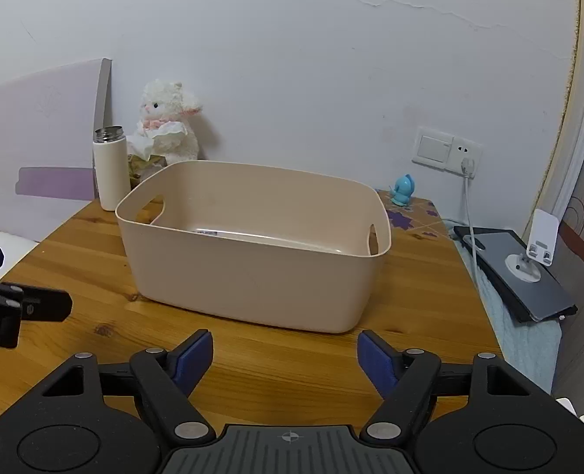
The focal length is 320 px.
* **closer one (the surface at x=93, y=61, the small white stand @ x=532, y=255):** The small white stand @ x=532, y=255.
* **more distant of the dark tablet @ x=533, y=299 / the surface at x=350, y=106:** The surface at x=350, y=106.
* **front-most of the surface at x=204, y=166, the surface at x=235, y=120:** The surface at x=204, y=166.
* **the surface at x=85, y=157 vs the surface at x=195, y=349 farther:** The surface at x=85, y=157.
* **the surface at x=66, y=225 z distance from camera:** 48.6cm.
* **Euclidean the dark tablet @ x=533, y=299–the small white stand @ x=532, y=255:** 8.9cm.
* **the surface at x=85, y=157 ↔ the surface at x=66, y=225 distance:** 30.8cm.
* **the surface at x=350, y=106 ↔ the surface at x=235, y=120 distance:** 26.3cm.
